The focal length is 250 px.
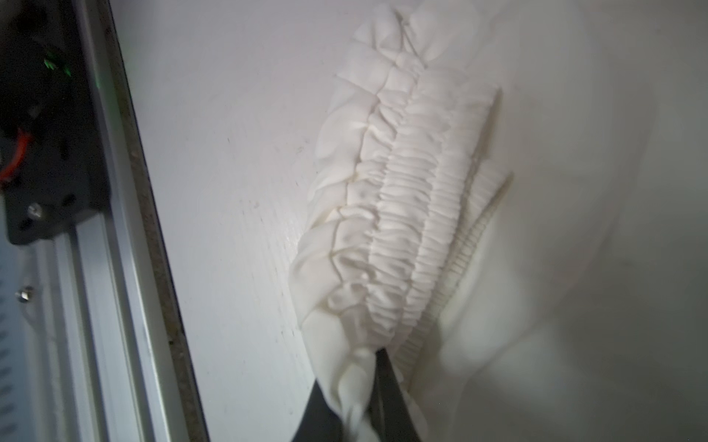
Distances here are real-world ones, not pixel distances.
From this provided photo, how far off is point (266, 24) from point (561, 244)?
19.7 cm

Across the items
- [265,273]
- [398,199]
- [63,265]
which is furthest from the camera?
[63,265]

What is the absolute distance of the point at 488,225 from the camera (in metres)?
0.113

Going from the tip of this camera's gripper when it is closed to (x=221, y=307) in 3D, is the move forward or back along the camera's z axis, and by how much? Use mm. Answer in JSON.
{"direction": "forward", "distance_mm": 44}

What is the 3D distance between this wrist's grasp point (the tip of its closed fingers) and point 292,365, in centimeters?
5.0

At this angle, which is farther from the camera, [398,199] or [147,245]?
[147,245]

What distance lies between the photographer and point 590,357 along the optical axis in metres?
0.104

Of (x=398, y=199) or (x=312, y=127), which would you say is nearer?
(x=398, y=199)

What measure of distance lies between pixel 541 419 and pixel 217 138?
0.212 meters

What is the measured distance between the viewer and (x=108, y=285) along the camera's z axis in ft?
0.501

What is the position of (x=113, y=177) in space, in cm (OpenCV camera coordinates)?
(-15.8, -2.5, 16.2)

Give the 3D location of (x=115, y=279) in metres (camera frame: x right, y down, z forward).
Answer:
(-0.148, 0.035, 0.153)

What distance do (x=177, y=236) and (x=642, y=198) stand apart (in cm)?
23.6

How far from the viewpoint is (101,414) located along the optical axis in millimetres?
142

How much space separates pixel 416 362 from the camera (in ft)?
0.370

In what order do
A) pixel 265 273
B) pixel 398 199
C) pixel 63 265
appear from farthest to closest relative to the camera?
pixel 63 265
pixel 265 273
pixel 398 199

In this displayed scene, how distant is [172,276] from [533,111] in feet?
0.692

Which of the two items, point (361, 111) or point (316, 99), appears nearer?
point (361, 111)

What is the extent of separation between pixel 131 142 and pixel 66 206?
5.1 cm

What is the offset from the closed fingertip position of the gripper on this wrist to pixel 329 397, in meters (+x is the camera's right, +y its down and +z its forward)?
(-0.007, -0.006, -0.028)

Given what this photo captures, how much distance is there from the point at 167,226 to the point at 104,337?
0.071m

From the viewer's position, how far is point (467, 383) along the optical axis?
0.363ft

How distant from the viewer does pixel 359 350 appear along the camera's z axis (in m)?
0.078

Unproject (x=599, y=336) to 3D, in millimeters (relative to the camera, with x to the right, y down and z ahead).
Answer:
(103, 46, 104)

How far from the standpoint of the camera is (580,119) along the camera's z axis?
11.4cm

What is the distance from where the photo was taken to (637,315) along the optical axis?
103 millimetres

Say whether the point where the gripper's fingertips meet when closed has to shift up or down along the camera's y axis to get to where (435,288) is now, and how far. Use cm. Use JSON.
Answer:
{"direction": "up", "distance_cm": 2.2}
